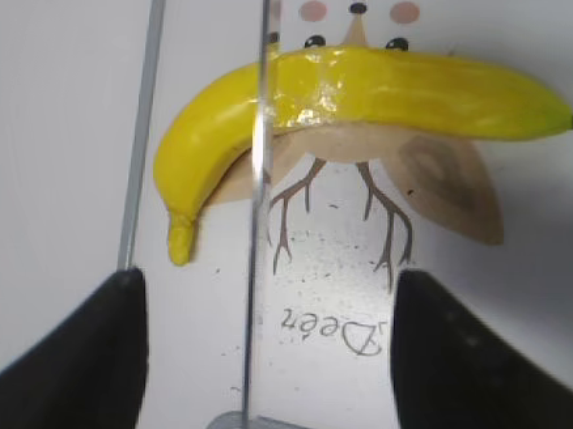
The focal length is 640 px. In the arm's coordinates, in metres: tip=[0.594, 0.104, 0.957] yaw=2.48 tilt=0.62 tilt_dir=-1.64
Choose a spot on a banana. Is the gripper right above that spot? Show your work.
Banana: pixel (357, 94)
Going straight down, the gripper lands at: (409, 280)
Error right in the picture ≈ -0.013 m
Error up in the picture ≈ 0.076 m
Picture right, in the arm's axes = (cos(yaw), sin(yaw)) = (cos(2.48), sin(2.48)) = (-0.789, 0.614)
Picture up, in the arm's axes = (-sin(yaw), cos(yaw)) = (-0.614, -0.789)
Move = error right × picture right + error up × picture up = -0.013 × (-0.789, 0.614) + 0.076 × (-0.614, -0.789) = (-0.036, -0.068) m
New position = tip + move = (0.594, 0.104) + (-0.036, -0.068) = (0.558, 0.036) m
Distance to move = √((-0.036)² + (-0.068)²) = 0.077 m
Lined up (within 0.02 m)? 0.077 ≥ 0.02, so no
